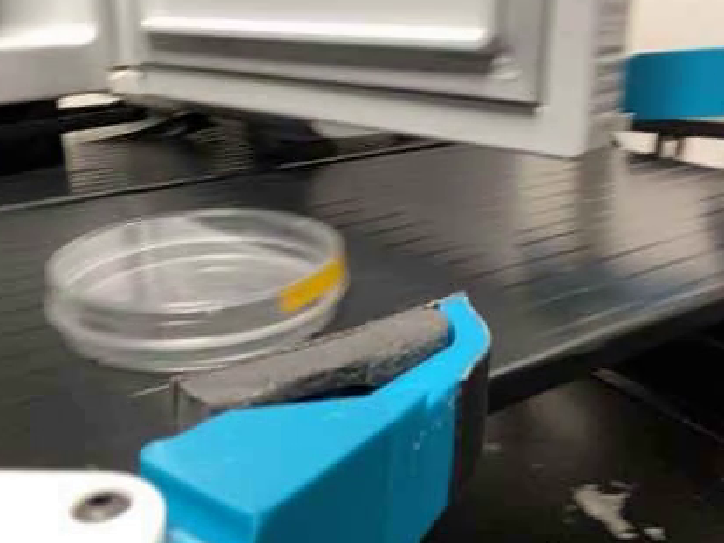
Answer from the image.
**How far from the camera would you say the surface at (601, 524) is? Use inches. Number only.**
15.6

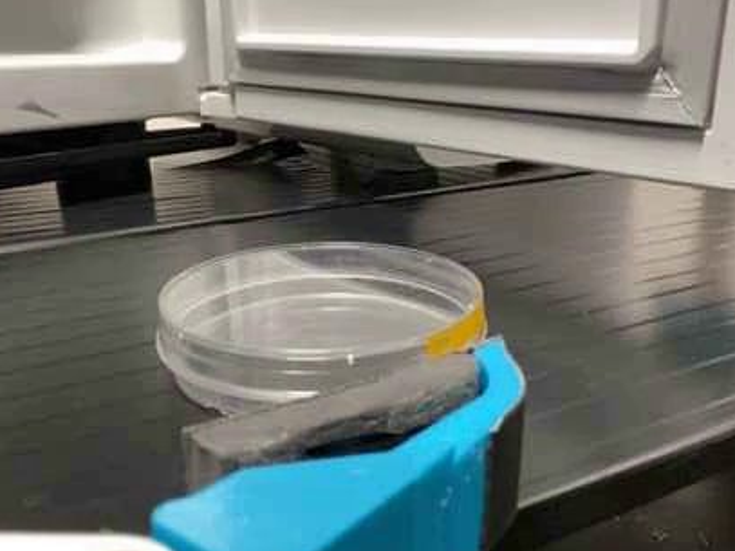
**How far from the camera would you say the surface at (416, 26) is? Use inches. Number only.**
14.1

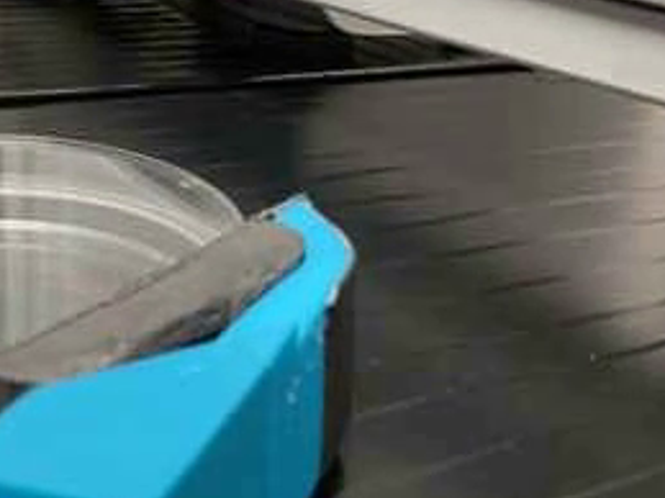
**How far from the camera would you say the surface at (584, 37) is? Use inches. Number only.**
9.9

